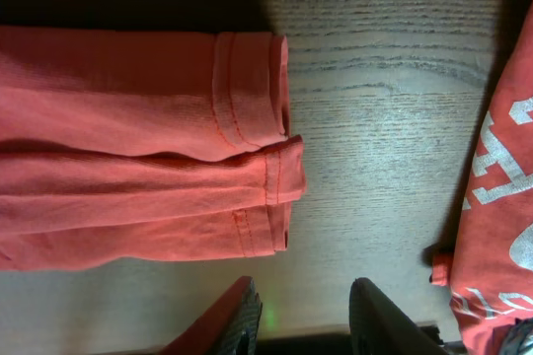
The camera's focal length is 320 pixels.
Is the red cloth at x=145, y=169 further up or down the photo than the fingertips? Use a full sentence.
In the photo, the red cloth at x=145, y=169 appears further up.
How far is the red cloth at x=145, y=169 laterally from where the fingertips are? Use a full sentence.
The TCP must translate sideways to align with the red cloth at x=145, y=169, by 6.6 centimetres left.
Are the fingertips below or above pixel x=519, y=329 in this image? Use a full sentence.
In the image, the fingertips are above pixel x=519, y=329.
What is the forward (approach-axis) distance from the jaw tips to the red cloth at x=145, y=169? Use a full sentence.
In the pointing direction, the distance still to close between the jaws and the red cloth at x=145, y=169 is 5.2 centimetres.
